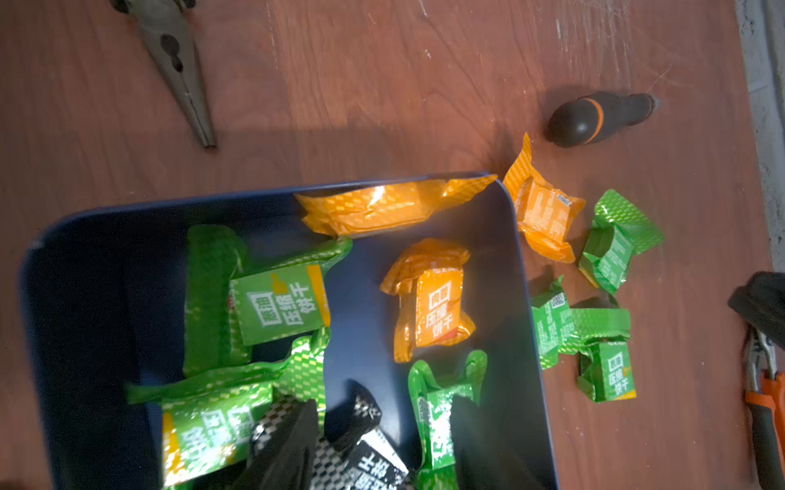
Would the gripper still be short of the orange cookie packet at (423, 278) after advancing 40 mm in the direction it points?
Yes.
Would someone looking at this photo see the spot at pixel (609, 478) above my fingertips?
No.
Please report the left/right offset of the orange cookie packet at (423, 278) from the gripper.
2.0 cm right.
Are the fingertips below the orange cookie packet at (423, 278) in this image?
Yes.
